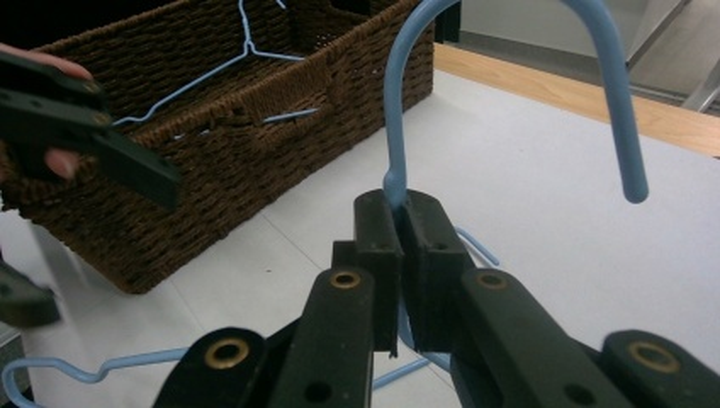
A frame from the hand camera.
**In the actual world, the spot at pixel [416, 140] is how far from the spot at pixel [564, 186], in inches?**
About 5.6 in.

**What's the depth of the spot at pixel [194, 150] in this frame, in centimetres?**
Depth: 26.3 cm.

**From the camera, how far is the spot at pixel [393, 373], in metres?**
It's about 0.226 m away.

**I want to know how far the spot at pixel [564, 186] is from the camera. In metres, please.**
Somewhere near 0.312 m.

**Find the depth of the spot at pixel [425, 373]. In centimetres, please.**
22.6 cm.

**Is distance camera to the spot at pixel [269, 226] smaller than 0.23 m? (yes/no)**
No.

